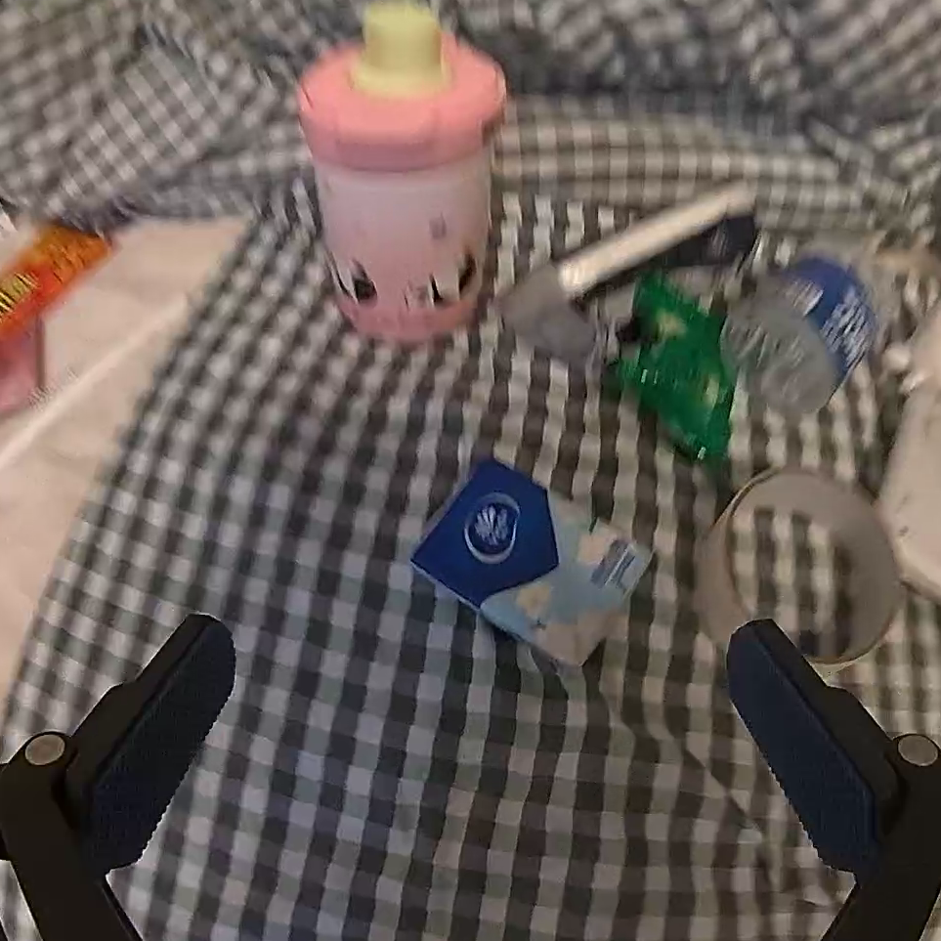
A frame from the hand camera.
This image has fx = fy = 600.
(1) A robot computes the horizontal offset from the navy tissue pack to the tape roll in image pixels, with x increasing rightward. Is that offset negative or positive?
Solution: positive
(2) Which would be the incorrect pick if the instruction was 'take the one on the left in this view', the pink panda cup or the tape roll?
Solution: the tape roll
